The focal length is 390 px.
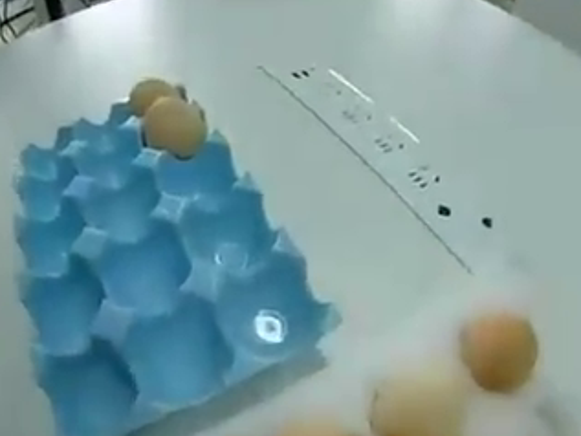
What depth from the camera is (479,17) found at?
22.67 inches

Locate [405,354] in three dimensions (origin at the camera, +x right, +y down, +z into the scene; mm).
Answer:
(49, 57, 151)

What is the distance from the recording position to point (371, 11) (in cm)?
51.3

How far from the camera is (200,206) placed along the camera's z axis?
0.210 meters

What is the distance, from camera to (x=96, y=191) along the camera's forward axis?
20.8 cm

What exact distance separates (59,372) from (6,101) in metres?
0.392

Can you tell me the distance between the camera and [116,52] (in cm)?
41.7

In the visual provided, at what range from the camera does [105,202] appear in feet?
0.674

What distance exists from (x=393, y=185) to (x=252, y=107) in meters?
0.141

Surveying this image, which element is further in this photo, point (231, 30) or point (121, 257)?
point (231, 30)

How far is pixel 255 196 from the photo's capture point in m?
0.210

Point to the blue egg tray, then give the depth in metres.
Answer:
(158, 297), 0.170 metres

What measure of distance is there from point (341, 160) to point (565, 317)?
194 millimetres

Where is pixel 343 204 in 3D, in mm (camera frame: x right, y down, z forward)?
(35, -9, 253)

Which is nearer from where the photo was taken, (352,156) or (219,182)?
(219,182)

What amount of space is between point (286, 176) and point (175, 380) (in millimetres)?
160

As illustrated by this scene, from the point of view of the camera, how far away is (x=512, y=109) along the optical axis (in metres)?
0.358

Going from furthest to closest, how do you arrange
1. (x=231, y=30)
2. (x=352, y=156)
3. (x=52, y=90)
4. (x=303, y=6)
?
1. (x=303, y=6)
2. (x=231, y=30)
3. (x=52, y=90)
4. (x=352, y=156)
